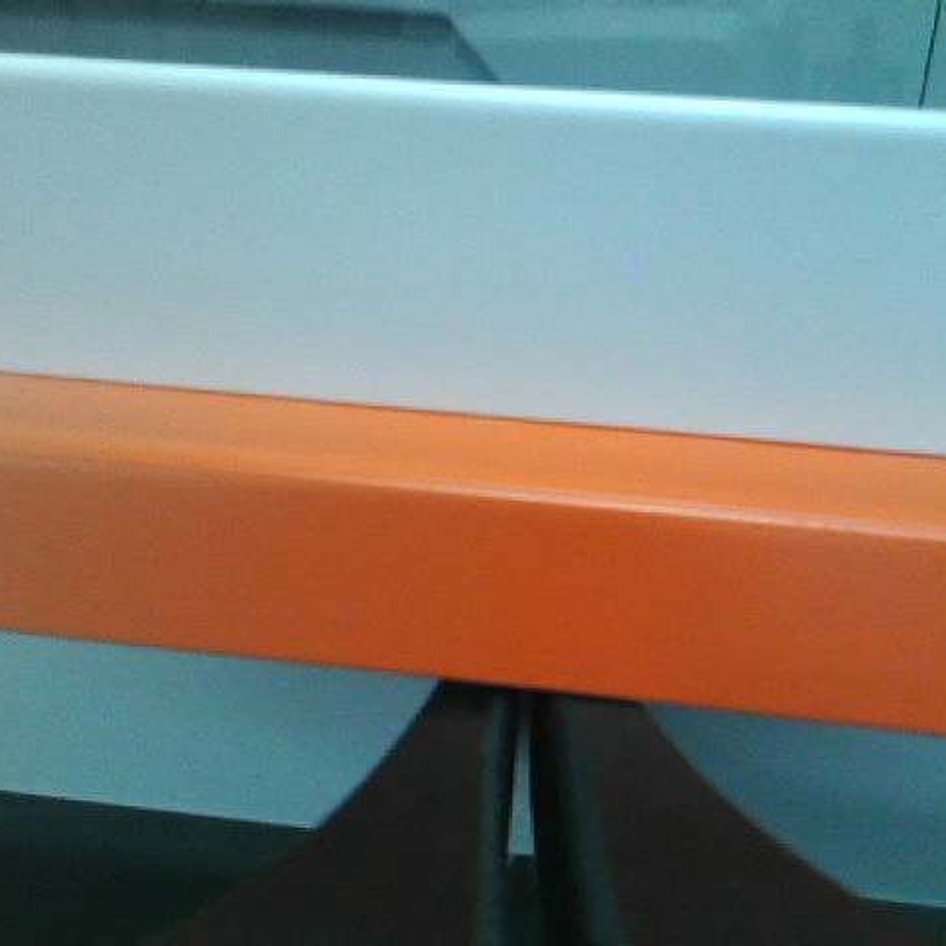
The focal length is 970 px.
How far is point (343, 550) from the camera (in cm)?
9.1
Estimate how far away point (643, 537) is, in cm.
8.8
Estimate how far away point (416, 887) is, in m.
0.065
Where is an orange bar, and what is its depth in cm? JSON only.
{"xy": [881, 590], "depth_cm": 8.8}
